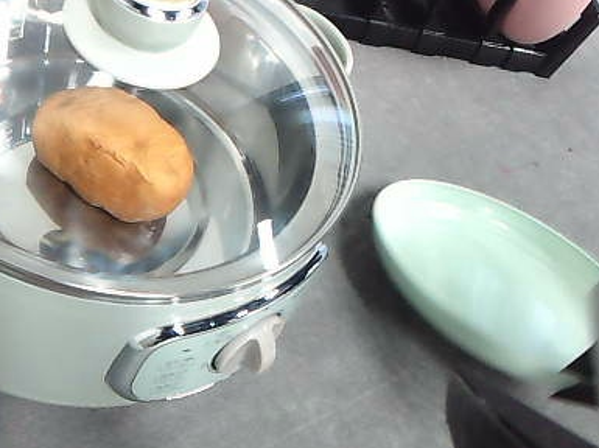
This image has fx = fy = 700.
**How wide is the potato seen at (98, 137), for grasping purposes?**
I'd put it at 6.1 centimeters.

